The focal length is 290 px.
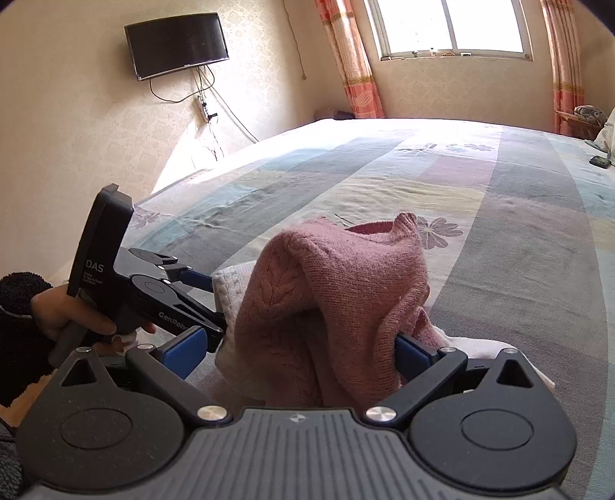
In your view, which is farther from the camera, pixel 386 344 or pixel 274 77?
pixel 274 77

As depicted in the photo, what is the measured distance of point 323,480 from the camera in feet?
0.13

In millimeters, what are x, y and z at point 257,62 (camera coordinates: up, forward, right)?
(1697, 1951, -342)

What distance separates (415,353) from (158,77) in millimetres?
2083

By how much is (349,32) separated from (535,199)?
8.010ft

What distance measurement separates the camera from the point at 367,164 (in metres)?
0.76

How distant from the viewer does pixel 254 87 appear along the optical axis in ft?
6.60

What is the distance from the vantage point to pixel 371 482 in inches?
1.49

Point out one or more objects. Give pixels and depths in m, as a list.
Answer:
- pink-and-white sweater (338, 292): 0.132 m
- bed (519, 238): 0.353 m

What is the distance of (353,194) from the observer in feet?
2.00

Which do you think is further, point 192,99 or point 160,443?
point 192,99

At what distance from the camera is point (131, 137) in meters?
1.44

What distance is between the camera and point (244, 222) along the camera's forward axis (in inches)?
24.54

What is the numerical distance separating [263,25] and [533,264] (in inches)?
106.11

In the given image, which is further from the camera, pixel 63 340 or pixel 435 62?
pixel 435 62

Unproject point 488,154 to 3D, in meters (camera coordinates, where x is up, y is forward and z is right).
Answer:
(0.337, 0.688, 0.580)

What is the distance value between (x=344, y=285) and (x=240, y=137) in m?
2.23

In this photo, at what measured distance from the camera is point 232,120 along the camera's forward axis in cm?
196.5
